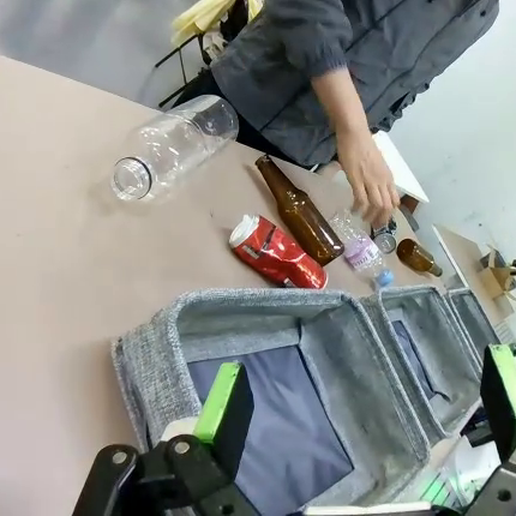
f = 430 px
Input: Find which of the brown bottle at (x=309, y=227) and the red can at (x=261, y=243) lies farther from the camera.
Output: The brown bottle
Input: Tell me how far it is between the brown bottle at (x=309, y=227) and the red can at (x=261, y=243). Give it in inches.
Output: 5.4 in
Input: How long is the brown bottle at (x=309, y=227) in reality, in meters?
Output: 0.197 m
